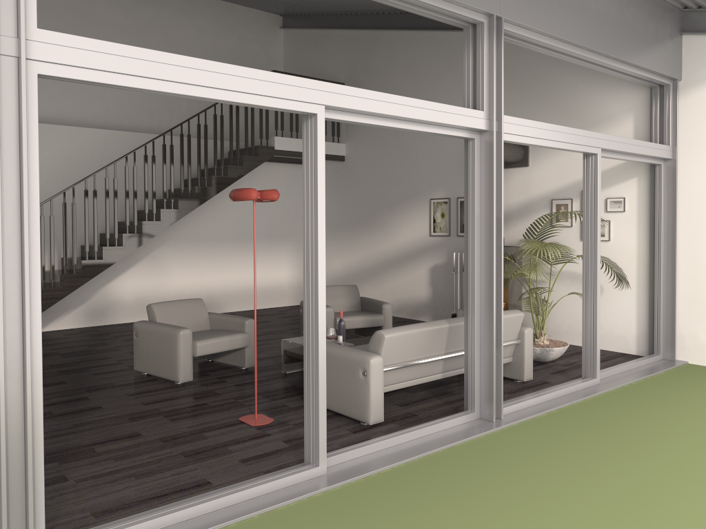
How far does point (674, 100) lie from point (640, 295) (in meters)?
2.19

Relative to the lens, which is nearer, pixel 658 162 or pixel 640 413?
pixel 640 413

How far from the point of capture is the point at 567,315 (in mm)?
7734

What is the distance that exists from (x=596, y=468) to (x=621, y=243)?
4.01 metres

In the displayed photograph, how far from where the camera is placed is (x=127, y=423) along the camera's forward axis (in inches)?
184

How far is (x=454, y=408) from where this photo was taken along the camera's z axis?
502cm

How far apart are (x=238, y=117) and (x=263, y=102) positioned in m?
6.60

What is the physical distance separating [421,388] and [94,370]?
3.42 meters

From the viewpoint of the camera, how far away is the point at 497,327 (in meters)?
4.68

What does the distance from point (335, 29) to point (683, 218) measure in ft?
23.1

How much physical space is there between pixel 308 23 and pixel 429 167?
14.3 ft

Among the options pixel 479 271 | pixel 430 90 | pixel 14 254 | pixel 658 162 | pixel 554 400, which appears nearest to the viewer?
pixel 14 254

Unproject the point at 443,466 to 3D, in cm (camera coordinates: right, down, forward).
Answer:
(57, 141, 382)

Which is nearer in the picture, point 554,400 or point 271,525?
point 271,525

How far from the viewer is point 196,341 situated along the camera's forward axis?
585 cm

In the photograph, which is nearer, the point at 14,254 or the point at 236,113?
the point at 14,254

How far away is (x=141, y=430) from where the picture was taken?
4.52 meters

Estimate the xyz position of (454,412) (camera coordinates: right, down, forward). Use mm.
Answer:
(820, 1384, 4928)

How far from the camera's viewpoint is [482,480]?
3.61 m

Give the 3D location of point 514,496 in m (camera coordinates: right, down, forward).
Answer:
(0.90, 1.42, 3.39)

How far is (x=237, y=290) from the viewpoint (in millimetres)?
10851

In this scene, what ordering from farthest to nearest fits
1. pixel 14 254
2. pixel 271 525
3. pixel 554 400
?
pixel 554 400, pixel 271 525, pixel 14 254

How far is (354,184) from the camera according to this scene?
10906mm
